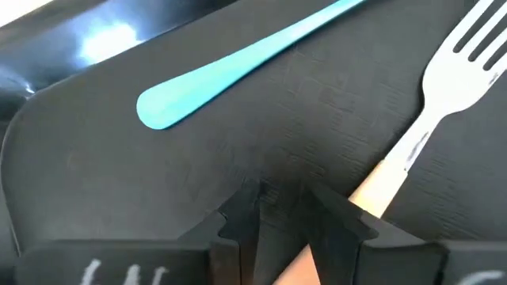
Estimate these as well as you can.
(1) Is the gripper currently to the right of the tan-handled fork seen at (458, 81), so that it must move left?
Solution: no
(2) How far laterally do the gripper fingers have to travel to be aligned with the blue-handled spoon seen at (169, 101)? Report lengths in cm. Tell me briefly.
Solution: For the blue-handled spoon seen at (169, 101): 5.0 cm left.
(3) Operator here: in the gripper camera, should I jog up or down to aim at the blue-handled spoon seen at (169, 101)? Tell me briefly.
Solution: Up, in its own frame.
(4) At what distance from the camera does the tan-handled fork seen at (458, 81) appear? Report lengths in cm. Answer in a sentence.
Solution: It's roughly 10.2 cm from the lens.
